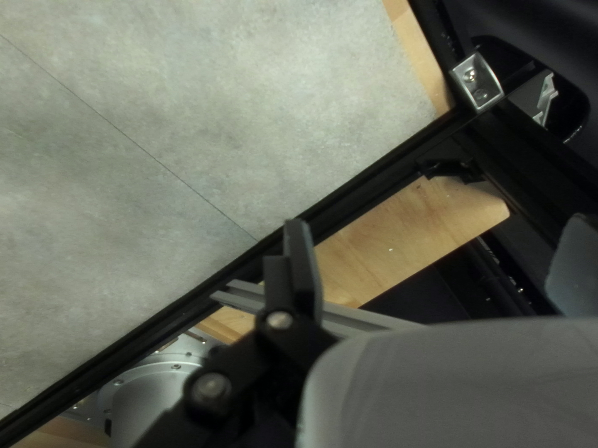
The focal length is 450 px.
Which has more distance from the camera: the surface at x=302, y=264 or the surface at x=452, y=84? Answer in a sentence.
The surface at x=452, y=84 is more distant.
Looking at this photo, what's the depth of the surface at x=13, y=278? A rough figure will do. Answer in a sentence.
I'd estimate 31 centimetres.
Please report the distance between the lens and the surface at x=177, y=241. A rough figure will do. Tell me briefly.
Close to 32 centimetres.
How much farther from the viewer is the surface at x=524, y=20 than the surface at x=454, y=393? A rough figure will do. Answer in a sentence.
The gap is 57 centimetres.
